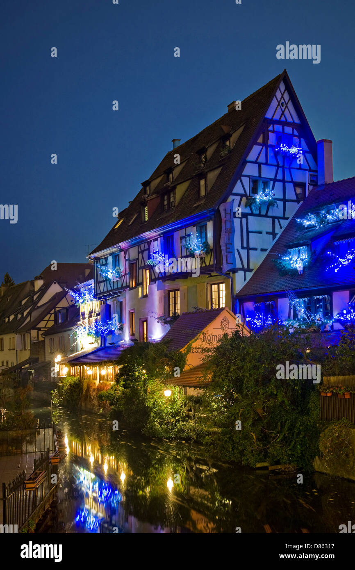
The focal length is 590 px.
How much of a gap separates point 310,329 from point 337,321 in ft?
12.8

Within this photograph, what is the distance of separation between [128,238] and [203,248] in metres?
9.16

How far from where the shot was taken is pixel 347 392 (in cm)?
1466

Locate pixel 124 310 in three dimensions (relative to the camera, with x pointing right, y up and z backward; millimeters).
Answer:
(-3384, -1621, -37125)

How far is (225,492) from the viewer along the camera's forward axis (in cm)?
1365

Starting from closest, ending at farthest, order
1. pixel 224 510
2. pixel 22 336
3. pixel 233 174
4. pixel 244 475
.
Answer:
pixel 224 510, pixel 244 475, pixel 233 174, pixel 22 336

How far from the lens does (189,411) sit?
72.3ft

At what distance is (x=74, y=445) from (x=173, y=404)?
397 cm

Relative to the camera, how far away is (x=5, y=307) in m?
74.4

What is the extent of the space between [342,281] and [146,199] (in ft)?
55.3

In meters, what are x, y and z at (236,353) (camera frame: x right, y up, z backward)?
(1.69, -1.96, -16.84)

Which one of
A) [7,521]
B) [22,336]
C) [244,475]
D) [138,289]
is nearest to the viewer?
[7,521]

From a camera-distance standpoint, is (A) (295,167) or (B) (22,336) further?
(B) (22,336)

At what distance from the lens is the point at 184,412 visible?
22.1 metres

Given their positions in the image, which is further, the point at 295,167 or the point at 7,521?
the point at 295,167

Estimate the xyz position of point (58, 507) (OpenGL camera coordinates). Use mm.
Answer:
(-2536, -4737, -12500)

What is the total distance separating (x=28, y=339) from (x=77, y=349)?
11.7 metres

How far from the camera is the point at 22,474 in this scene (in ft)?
37.9

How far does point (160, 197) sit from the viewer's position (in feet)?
114

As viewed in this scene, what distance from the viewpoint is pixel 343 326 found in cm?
2162

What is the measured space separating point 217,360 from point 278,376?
186 cm

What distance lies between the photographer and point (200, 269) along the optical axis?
28.2m

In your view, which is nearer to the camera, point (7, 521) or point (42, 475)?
point (7, 521)
